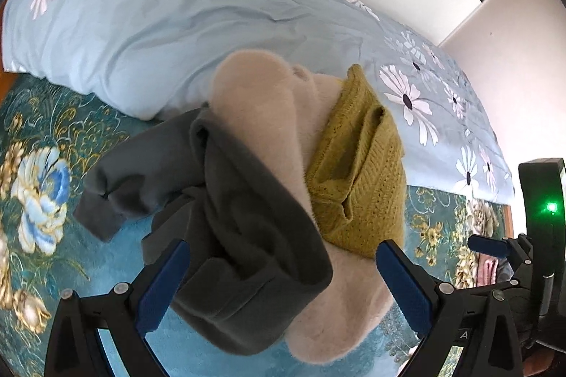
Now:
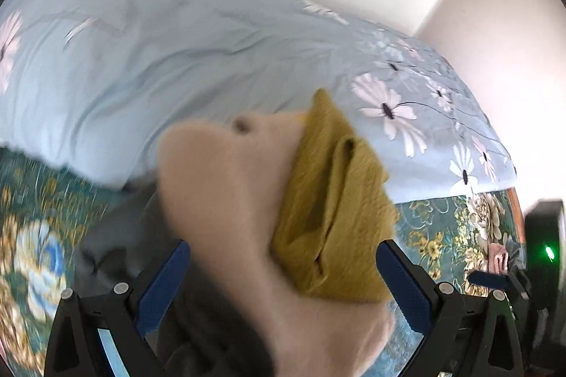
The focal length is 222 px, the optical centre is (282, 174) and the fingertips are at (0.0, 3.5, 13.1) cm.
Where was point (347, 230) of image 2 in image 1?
[370, 185]
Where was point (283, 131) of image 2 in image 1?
[325, 87]
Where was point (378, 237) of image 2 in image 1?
[394, 200]
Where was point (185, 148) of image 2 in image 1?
[250, 71]
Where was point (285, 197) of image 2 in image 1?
[320, 143]
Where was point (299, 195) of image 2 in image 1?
[333, 144]
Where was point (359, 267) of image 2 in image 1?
[376, 222]
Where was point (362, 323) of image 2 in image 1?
[372, 280]
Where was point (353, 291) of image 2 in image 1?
[368, 244]
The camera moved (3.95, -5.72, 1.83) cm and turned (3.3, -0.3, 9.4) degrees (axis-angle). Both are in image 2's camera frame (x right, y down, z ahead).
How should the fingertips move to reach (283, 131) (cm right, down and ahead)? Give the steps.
Same point in image 1: (325, 87)
Lens distortion: too large to triangulate
Depth ≈ 27.0 cm
Right of the camera = (x − centre x) × depth ÷ focal length = (283 − 282) × 27.0 ÷ 222 = 0.1 cm
Down from the camera = (y − centre y) × depth ÷ focal length = (131 − 174) × 27.0 ÷ 222 = -5.2 cm
Offset = (right, down, depth) − fingertips = (0.1, -5.2, 27.0) − (0.0, 3.5, 13.1) = (0.1, -8.7, 13.9) cm
Between the fingers? no
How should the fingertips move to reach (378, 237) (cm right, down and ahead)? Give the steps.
Same point in image 1: (394, 200)
Lens distortion: too large to triangulate
Depth ≈ 27.2 cm
Right of the camera ≈ 13.0 cm
Down from the camera ≈ 8.6 cm
Offset = (right, down, depth) − fingertips = (13.0, 8.6, 27.2) − (0.0, 3.5, 13.1) = (13.0, 5.1, 14.1) cm
Between the fingers? no
